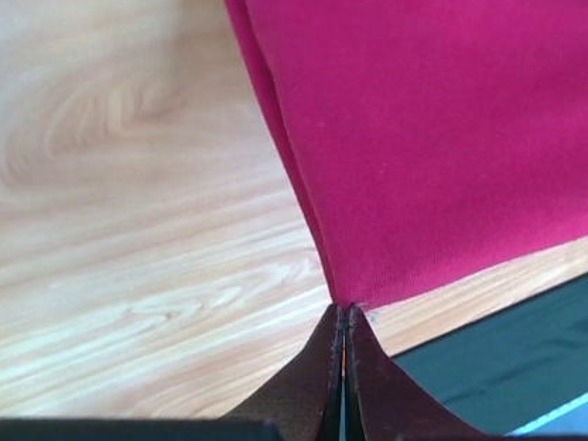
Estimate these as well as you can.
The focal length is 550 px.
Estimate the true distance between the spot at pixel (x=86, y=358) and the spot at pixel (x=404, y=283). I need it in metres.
around 0.170m
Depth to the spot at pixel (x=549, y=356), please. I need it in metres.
around 0.372m
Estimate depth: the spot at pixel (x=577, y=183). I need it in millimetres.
around 163mm
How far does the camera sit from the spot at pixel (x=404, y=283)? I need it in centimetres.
around 14.5cm
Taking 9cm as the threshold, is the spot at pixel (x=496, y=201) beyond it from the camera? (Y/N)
Y
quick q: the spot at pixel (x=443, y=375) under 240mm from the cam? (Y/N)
N
